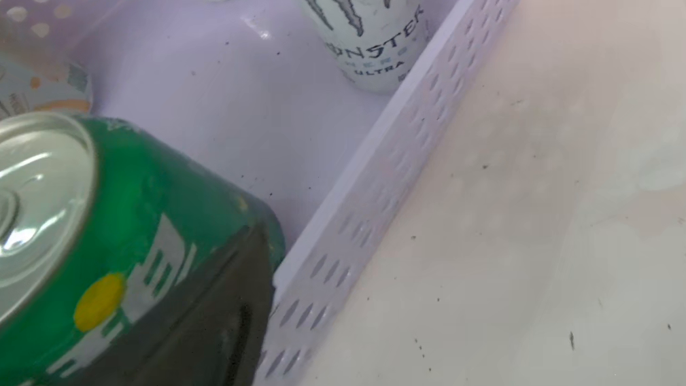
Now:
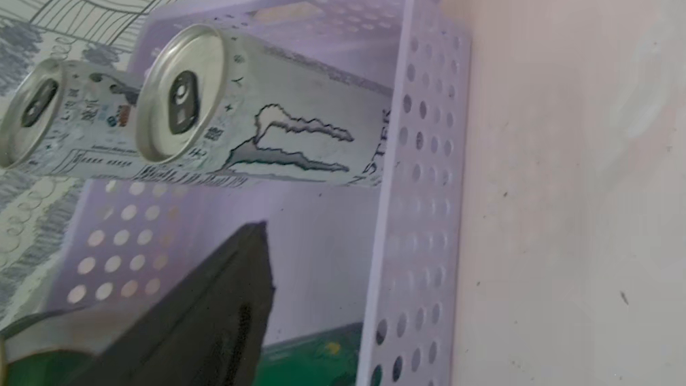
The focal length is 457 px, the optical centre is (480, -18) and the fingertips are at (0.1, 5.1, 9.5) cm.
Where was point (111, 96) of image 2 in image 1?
out of view
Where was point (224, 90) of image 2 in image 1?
out of view
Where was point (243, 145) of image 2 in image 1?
out of view
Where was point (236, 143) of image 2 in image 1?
out of view
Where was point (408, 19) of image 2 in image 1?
out of view
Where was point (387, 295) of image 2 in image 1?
[360, 179]
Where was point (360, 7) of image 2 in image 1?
out of view
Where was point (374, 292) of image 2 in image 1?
[354, 172]
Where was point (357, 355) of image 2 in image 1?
[290, 224]
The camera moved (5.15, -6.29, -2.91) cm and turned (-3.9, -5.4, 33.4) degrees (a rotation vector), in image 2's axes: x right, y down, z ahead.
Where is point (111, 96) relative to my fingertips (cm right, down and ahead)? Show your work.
Match in image 1: out of view, so can't triangulate
Estimated depth: about 25.6 cm
Right of the camera: about -20.7 cm
Down from the camera: about 6.0 cm
From the fingertips = (right, down, depth) - fingertips = (-20.7, 6.0, 25.6) - (0.1, 5.1, 9.5) = (-20.8, 0.9, 16.1) cm
If I closed now, would that point be between the fingertips? no
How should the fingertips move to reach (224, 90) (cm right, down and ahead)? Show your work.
Match in image 1: out of view, so can't triangulate
Estimated depth: about 17.8 cm
Right of the camera: about -10.0 cm
Down from the camera: about 3.9 cm
From the fingertips = (right, down, depth) - fingertips = (-10.0, 3.9, 17.8) - (0.1, 5.1, 9.5) = (-10.1, -1.2, 8.3) cm
If I closed now, would that point be between the fingertips? no
